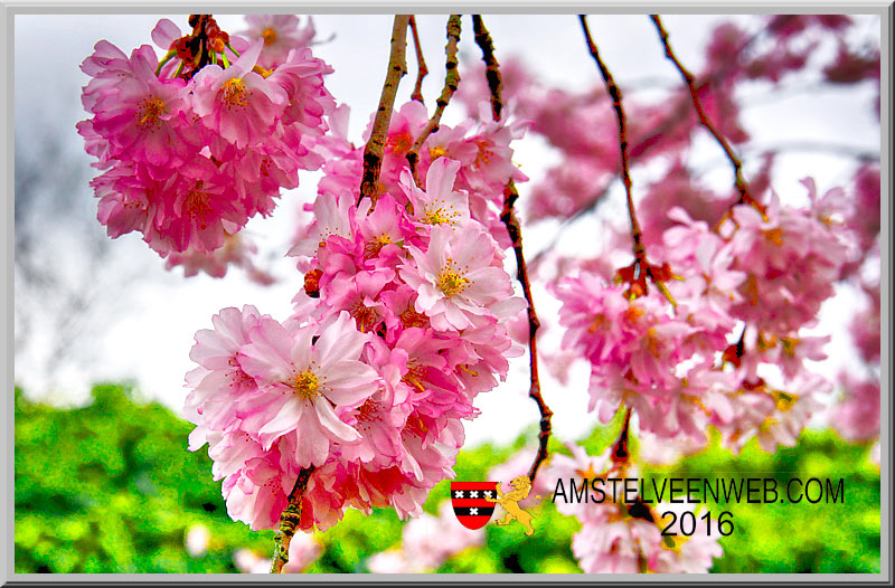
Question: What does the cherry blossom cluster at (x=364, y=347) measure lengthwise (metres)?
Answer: 0.122 m

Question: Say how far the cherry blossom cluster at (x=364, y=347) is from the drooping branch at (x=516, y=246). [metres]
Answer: 0.104 m

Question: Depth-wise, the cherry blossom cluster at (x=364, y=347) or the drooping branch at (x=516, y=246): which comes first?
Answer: the cherry blossom cluster

